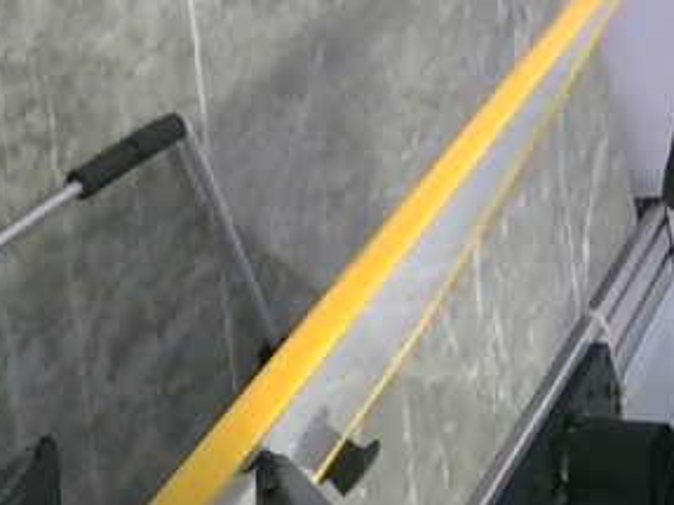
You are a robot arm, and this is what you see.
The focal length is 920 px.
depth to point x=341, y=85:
438 millimetres
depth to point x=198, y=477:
135 millimetres
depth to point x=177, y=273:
340 millimetres
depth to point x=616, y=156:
739 millimetres
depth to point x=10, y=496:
110 millimetres
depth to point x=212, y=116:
361 millimetres
